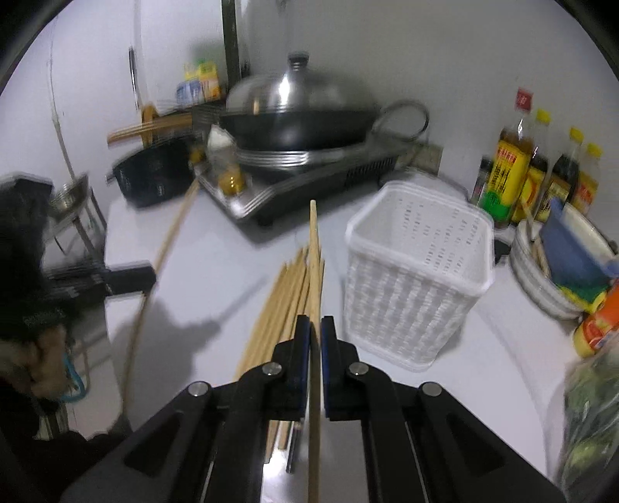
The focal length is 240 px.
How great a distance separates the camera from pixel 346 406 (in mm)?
66

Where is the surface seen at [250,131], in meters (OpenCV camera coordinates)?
(-0.099, -0.200, 0.324)

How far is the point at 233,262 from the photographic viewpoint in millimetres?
308

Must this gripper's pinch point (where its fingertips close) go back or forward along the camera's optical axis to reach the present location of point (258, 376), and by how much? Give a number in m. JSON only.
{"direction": "back", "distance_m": 0.057}

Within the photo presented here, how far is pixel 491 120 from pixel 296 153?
420mm

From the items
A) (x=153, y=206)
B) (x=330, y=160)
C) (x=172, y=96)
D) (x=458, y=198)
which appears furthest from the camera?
(x=172, y=96)

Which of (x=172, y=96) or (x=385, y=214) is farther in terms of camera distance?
(x=172, y=96)

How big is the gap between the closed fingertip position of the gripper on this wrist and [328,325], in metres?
0.022

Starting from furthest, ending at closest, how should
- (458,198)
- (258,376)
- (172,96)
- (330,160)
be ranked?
(172,96)
(458,198)
(330,160)
(258,376)

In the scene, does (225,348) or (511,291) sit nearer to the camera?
(225,348)

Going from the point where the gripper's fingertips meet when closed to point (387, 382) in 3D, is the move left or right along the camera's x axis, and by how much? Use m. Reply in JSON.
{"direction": "right", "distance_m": 0.024}

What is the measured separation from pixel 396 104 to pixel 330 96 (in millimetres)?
301

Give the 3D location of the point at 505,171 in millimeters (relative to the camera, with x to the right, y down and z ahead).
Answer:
(319, -145, 278)

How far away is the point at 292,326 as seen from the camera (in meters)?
0.231

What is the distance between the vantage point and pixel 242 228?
1.198 ft

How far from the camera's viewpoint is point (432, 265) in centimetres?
22.6

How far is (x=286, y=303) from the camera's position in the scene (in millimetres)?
250

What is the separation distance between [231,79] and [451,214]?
108.4cm

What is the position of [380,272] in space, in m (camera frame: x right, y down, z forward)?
(0.042, 0.009, 0.146)

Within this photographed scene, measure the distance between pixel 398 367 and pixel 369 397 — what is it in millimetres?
154

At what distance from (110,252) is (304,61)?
537mm

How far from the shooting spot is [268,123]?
0.300 metres

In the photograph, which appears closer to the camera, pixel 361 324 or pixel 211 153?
pixel 361 324

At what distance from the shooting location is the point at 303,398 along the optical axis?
6.8cm

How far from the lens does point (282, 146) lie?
13.44 inches

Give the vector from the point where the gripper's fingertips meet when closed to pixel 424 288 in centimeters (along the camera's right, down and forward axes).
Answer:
(6.5, -1.9, 0.1)

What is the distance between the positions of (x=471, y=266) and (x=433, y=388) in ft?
0.496
